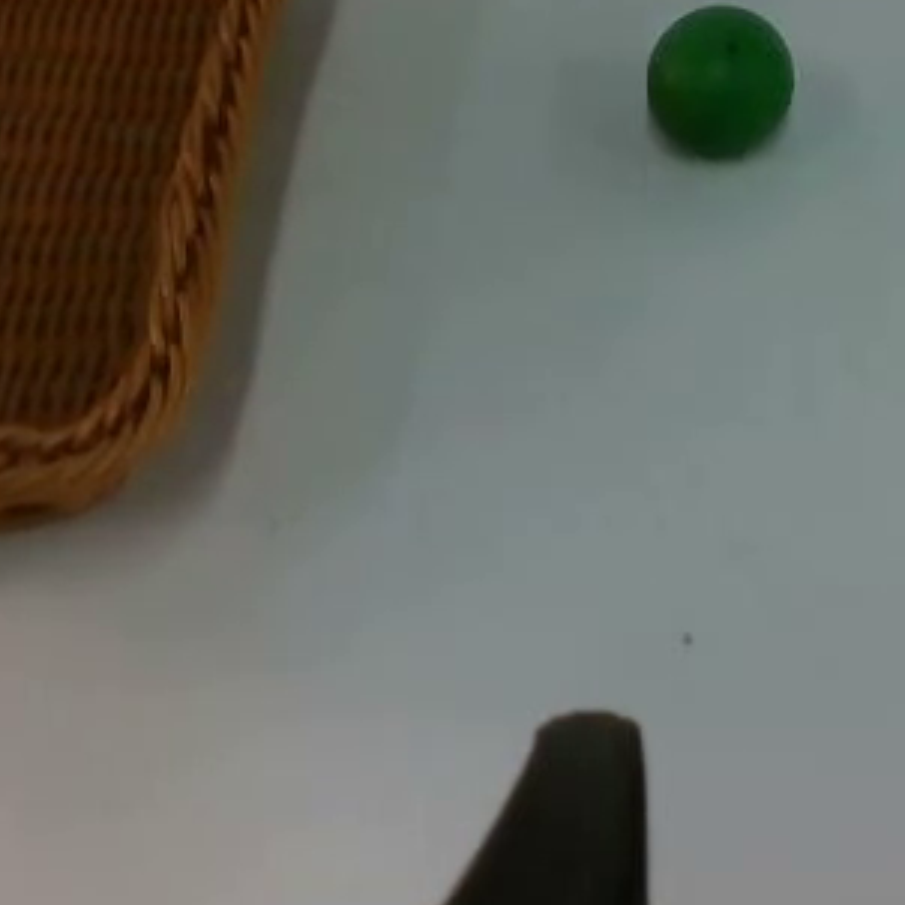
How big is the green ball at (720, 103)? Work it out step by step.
True size ~ 4.5 cm
Edge pixels: (720, 7), (720, 157)
Apparent size = 157 - 7 = 150 px
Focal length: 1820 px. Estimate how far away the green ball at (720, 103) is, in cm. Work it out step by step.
Distance from the camera = focal length * true size / apparent size = 1820 * 4.5 / 150 = 54.6 cm
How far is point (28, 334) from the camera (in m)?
0.50
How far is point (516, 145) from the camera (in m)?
0.56
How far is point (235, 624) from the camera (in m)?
0.45
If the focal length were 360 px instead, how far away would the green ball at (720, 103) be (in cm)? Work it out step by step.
Distance from the camera = focal length * true size / apparent size = 360 * 4.5 / 150 = 10.8 cm
